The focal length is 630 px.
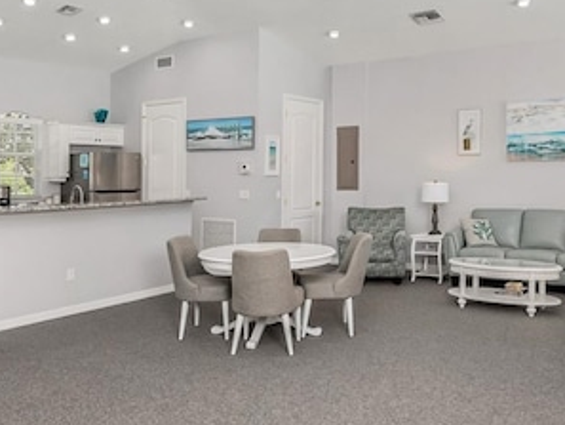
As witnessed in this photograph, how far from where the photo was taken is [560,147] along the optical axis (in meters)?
7.25

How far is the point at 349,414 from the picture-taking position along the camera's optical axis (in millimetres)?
3485

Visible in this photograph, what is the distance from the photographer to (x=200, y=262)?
210 inches

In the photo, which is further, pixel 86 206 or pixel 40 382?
pixel 86 206

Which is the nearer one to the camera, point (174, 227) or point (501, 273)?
point (501, 273)

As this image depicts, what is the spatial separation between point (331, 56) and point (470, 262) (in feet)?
12.2

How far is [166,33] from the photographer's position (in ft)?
26.0

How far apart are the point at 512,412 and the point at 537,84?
5104mm

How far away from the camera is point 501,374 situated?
411 cm

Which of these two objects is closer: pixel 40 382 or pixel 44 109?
pixel 40 382

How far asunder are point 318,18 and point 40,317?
14.2 feet

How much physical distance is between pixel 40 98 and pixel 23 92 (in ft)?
0.80

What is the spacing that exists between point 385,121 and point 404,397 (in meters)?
5.37

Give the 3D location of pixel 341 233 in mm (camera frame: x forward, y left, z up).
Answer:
(7993, -769, -264)

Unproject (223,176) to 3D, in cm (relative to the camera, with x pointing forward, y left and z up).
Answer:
(793, 72, 46)

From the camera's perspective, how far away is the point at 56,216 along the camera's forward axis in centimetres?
598

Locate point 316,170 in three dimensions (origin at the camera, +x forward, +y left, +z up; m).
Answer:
(8.62, -0.49, 0.58)

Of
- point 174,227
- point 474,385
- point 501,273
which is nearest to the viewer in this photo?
point 474,385

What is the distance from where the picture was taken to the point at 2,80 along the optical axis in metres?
8.04

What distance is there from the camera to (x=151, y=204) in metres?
6.70

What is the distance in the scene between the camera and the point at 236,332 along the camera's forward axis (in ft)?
15.2

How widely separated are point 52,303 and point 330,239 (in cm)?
408

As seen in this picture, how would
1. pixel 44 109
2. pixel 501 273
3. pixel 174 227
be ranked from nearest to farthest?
pixel 501 273 → pixel 174 227 → pixel 44 109
